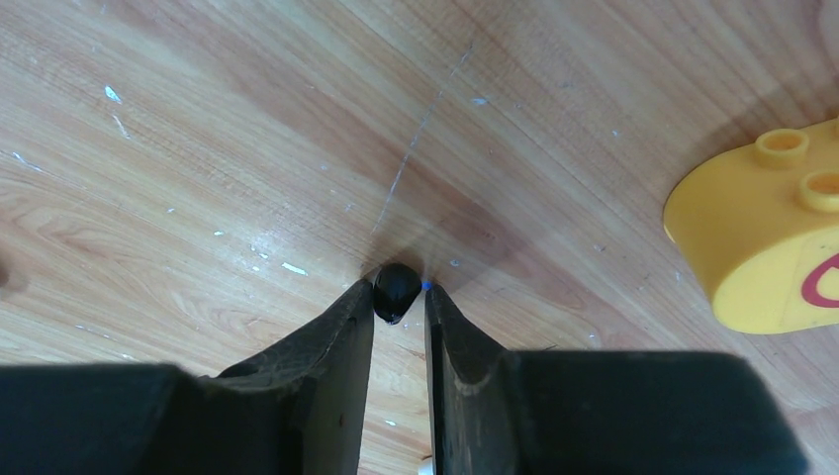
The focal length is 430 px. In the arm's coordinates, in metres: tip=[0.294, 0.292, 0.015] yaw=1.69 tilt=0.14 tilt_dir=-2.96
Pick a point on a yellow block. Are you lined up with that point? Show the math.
Yellow block: at (753, 205)
Where the gripper would land: (398, 286)
Offset right in the image: about 0.084 m
Offset up in the image: about 0.053 m
Image right, in the arm's axes = (cos(yaw), sin(yaw)) = (cos(1.69), sin(1.69)) = (-0.119, 0.993)
Image up, in the arm's axes = (-sin(yaw), cos(yaw)) = (-0.993, -0.119)
Move = offset right * image right + offset up * image up = 0.084 * (-0.119, 0.993) + 0.053 * (-0.993, -0.119) = (-0.063, 0.077) m
New position = tip + move = (0.294, 0.292) + (-0.063, 0.077) = (0.231, 0.369) m
Length of the move = sqrt((-0.063)^2 + 0.077^2) = 0.099 m
Lined up (within 0.02 m)? 0.099 >= 0.02, so no
